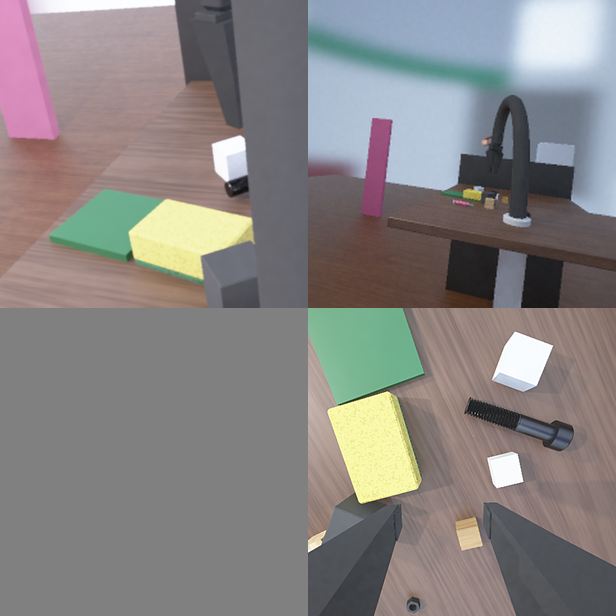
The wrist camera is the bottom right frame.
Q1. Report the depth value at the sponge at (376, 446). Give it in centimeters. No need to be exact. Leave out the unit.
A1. 22

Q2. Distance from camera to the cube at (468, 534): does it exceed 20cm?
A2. yes

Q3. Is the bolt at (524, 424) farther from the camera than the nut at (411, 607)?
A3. no

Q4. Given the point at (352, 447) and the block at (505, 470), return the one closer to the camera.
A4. point at (352, 447)

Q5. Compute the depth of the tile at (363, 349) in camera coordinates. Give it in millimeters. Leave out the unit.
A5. 231

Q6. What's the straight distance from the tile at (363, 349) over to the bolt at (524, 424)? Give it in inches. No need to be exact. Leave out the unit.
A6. 8

